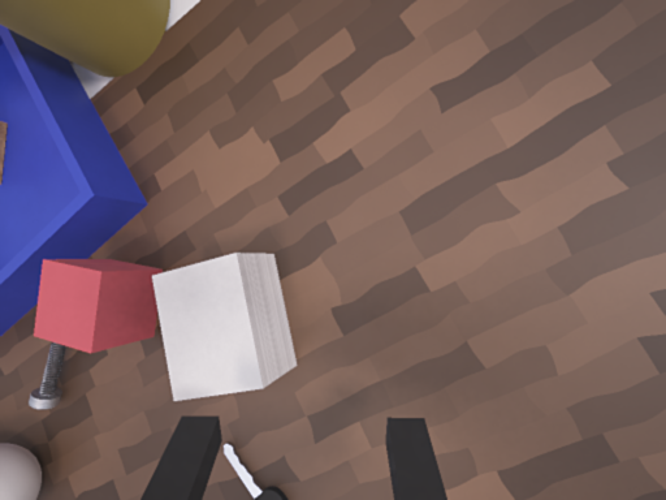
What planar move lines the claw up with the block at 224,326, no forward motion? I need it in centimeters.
Left by 3.5 centimeters / up by 1.7 centimeters
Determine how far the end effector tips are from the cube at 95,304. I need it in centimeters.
Around 11.5 centimeters
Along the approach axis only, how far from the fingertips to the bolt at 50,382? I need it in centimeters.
Around 7.8 centimeters
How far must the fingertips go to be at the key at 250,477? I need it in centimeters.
Around 8.3 centimeters
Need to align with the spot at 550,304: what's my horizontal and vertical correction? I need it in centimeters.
Right by 9.7 centimeters / up by 2.9 centimeters
